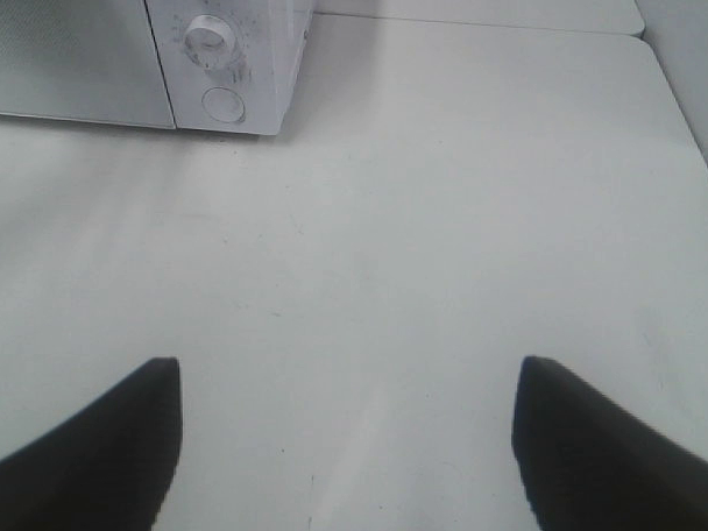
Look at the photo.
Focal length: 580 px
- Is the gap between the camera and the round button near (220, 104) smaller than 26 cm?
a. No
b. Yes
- a.
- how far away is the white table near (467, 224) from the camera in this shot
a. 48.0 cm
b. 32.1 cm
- a.
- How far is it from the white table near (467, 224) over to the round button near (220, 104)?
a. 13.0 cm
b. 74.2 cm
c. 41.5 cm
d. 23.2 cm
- d.
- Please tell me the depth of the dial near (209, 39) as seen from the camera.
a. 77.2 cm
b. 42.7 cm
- b.
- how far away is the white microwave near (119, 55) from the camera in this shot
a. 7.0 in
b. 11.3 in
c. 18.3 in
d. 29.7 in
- c.
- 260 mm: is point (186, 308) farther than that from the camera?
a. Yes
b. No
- a.
